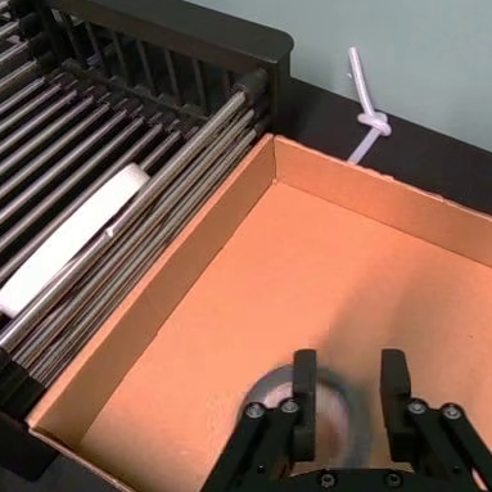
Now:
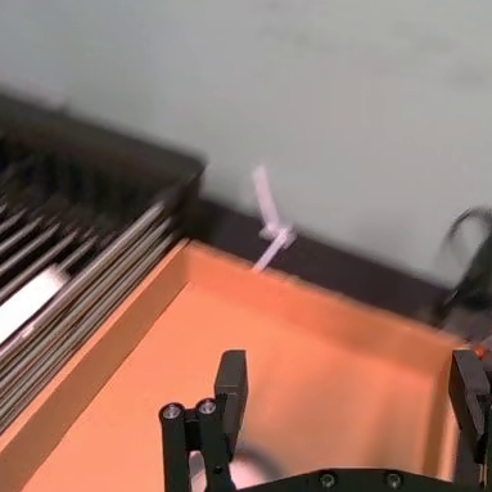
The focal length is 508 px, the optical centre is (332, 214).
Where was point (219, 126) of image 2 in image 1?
[306, 0]
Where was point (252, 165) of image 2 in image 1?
[341, 45]
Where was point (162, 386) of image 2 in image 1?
[253, 285]
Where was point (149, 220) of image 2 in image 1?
[232, 111]
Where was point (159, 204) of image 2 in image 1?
[242, 94]
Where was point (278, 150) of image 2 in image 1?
[373, 27]
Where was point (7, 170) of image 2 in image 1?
[90, 58]
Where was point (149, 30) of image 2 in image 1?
out of view
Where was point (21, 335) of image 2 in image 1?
[106, 234]
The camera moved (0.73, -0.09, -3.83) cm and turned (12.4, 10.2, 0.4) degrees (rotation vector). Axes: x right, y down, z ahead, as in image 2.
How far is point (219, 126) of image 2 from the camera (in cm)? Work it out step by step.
Match in image 1: (306, 0)
Lens distortion: small
Corrected for the turn = (306, 0) rotated by (-12.4, -10.2, -0.4) degrees = (217, 118)
Shift in y = 118 - 126 = -8 px, too small to triangulate
Depth: about 43.0 cm
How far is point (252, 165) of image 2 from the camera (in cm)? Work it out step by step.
Match in image 1: (341, 45)
Lens distortion: small
Corrected for the turn = (341, 45) rotated by (-12.4, -10.2, -0.4) degrees = (250, 160)
Shift in y = 160 - 165 = -5 px, too small to triangulate
Depth: about 43.8 cm
